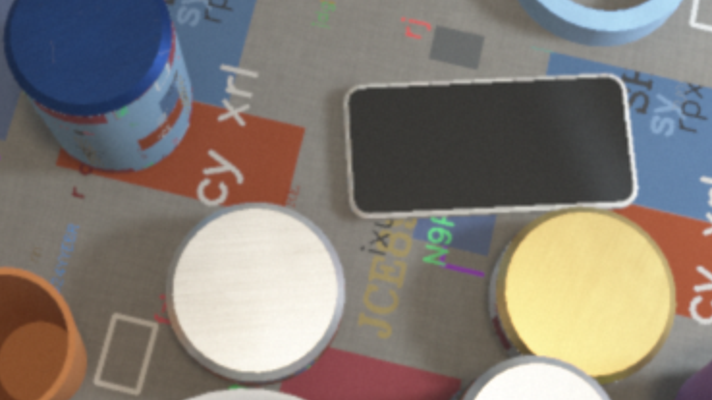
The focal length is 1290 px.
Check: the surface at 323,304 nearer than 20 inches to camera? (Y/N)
N
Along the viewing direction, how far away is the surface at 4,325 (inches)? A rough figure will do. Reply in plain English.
Around 24 inches.
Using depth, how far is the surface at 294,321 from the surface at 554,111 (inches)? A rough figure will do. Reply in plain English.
7 inches
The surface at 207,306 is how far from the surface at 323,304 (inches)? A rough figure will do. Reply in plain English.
Best guess: 2 inches.
